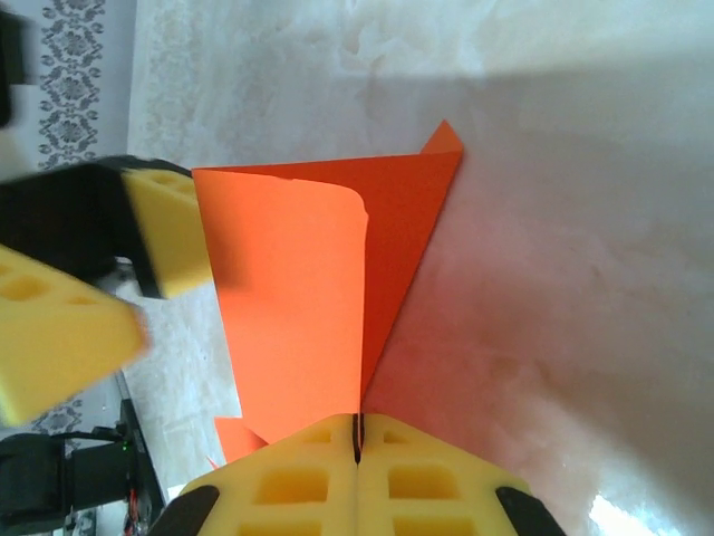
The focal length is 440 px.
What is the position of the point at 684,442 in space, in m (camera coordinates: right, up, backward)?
(0.063, -0.033, -0.084)

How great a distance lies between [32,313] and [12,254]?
1.21 inches

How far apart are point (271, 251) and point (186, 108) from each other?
0.309 m

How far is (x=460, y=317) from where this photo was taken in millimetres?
129

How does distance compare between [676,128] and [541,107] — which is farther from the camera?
[541,107]

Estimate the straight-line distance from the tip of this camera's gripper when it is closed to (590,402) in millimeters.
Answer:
53

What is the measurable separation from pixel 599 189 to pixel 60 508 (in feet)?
1.755

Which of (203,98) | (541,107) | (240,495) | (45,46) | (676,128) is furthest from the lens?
(45,46)

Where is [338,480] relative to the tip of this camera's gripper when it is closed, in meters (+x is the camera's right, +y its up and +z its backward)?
(-0.003, 0.004, 0.027)

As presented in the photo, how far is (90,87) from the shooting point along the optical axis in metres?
0.623

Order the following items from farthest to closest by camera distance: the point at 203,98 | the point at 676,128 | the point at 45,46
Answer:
the point at 45,46, the point at 203,98, the point at 676,128

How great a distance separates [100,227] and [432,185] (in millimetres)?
149

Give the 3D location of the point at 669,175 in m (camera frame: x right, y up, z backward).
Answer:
(0.062, 0.019, -0.086)

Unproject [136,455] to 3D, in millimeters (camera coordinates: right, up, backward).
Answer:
(-239, -197, -470)

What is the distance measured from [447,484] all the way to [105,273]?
18.6cm

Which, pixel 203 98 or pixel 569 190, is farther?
pixel 203 98

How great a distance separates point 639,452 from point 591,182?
5.9 centimetres

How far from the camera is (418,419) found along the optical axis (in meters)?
0.142

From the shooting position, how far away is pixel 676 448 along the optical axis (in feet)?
0.278

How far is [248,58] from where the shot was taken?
265 millimetres

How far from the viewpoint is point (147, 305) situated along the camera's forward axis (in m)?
0.485

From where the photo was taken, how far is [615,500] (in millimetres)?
93

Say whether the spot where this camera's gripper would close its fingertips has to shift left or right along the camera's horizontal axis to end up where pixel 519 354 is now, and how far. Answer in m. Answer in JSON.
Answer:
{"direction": "right", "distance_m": 0.041}

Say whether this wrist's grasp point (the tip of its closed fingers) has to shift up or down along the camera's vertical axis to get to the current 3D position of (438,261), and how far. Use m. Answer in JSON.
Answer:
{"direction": "up", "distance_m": 0.039}

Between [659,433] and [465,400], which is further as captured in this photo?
[465,400]

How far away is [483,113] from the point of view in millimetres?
123

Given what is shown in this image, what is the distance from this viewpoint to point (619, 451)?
9.3cm
